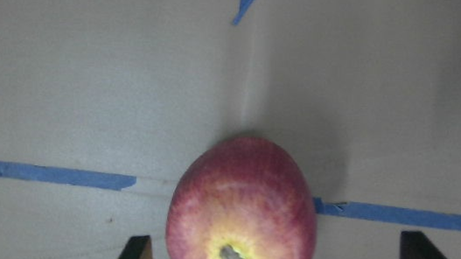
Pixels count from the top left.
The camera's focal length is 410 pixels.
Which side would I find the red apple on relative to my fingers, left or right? Hmm, left.
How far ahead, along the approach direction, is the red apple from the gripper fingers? The red apple: 1.6 cm.
